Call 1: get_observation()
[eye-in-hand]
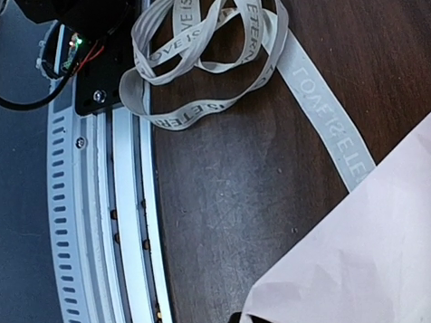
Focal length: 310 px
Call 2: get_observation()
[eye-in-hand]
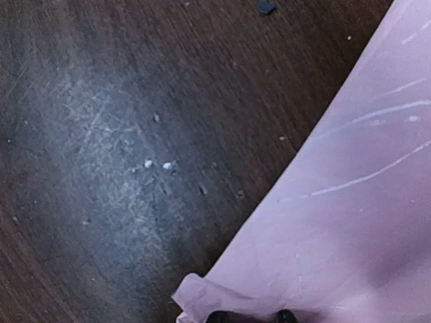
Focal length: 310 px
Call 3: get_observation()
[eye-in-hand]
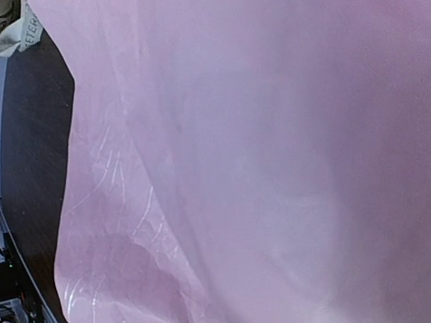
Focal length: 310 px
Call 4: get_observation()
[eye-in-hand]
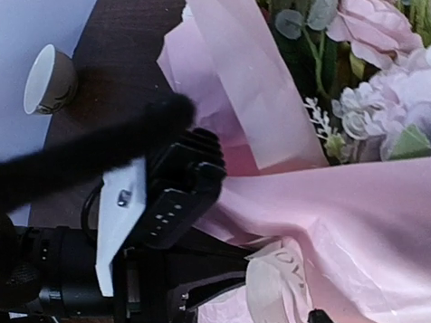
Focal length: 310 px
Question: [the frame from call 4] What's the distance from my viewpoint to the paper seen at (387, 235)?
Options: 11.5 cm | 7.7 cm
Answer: 11.5 cm

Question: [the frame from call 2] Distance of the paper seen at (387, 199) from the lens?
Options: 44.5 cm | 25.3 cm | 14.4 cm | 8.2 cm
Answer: 8.2 cm

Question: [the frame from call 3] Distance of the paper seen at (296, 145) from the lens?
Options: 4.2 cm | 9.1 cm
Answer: 9.1 cm

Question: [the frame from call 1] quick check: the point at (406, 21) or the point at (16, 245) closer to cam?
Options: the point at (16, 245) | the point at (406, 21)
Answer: the point at (406, 21)

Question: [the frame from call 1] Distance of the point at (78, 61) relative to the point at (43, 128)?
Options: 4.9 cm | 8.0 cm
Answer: 8.0 cm

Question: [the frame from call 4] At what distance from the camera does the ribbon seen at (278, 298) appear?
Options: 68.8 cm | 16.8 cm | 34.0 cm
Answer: 16.8 cm

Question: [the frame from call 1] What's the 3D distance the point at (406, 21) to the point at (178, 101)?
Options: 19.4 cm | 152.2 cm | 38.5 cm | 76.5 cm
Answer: 19.4 cm

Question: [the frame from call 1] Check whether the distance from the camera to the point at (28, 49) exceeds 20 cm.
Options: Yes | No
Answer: Yes

